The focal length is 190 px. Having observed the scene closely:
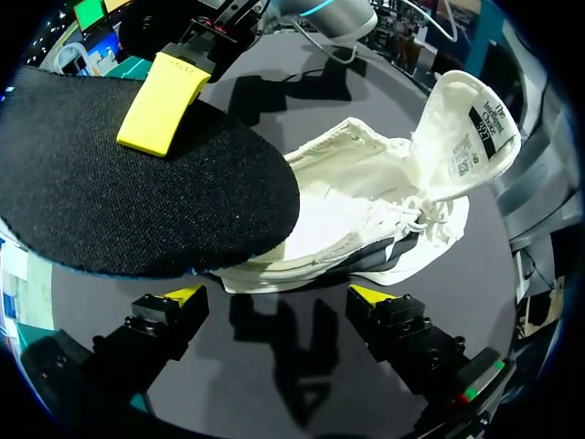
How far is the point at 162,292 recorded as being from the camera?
17.3 cm

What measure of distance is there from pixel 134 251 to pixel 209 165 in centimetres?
4.3

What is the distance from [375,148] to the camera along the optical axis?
0.367ft

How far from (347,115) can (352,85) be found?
0.406 feet

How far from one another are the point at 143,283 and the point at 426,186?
298mm

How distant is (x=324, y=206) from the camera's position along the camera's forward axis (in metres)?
0.16

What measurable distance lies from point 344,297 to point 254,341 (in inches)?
3.75

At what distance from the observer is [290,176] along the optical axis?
101mm

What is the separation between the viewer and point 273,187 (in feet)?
0.29

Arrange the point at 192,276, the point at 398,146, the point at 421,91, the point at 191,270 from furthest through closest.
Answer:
1. the point at 421,91
2. the point at 192,276
3. the point at 398,146
4. the point at 191,270

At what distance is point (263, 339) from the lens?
155 mm

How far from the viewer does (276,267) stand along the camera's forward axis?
0.336 feet

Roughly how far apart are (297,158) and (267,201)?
0.184 feet

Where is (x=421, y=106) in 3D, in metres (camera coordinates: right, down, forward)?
(0.299, -0.247, 0.292)

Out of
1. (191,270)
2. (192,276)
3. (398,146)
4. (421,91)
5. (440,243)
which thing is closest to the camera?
(191,270)

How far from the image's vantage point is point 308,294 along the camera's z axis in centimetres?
17.2

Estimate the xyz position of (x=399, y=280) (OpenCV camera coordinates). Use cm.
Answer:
(11.4, 6.1, 16.2)

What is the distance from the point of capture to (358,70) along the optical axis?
1.138 ft

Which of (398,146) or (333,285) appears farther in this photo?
(333,285)

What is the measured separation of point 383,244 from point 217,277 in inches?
6.07

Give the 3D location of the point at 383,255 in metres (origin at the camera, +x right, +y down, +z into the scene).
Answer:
(0.069, 0.026, 0.122)

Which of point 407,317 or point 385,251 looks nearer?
point 407,317

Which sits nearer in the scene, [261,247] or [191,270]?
[191,270]
